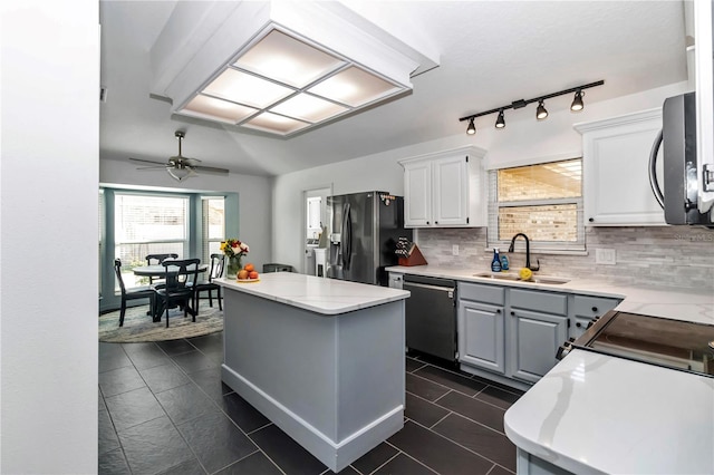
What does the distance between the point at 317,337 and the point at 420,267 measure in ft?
6.89

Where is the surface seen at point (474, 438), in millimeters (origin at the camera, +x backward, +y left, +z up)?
(-2186, -775, -1326)

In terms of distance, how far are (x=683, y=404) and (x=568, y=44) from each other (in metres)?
2.35

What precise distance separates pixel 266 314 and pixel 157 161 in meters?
4.17

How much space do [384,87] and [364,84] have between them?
6.1 inches

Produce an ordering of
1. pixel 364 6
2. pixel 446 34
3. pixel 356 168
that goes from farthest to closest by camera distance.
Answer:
pixel 356 168
pixel 446 34
pixel 364 6

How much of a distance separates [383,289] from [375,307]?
0.28 m

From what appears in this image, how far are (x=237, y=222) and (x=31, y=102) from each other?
5.73 meters

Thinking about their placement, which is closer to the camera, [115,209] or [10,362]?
[10,362]

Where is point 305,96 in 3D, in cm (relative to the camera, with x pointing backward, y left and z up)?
(-240, 37, 102)

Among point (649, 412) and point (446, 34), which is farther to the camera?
point (446, 34)

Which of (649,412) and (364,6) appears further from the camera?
(364,6)

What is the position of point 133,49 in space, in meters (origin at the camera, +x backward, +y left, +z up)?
(-2.69, 1.81, 1.53)

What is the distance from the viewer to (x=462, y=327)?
3.14 meters

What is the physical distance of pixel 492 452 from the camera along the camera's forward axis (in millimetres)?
2051

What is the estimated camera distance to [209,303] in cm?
621

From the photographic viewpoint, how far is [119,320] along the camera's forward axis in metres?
4.96

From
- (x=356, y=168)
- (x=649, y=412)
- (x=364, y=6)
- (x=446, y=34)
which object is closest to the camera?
(x=649, y=412)

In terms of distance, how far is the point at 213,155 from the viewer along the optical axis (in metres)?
5.29

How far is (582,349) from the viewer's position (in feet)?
3.94

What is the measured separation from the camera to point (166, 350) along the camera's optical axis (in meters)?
3.83

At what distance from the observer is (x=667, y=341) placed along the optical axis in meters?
1.29

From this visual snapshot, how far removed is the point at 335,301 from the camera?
6.58 feet
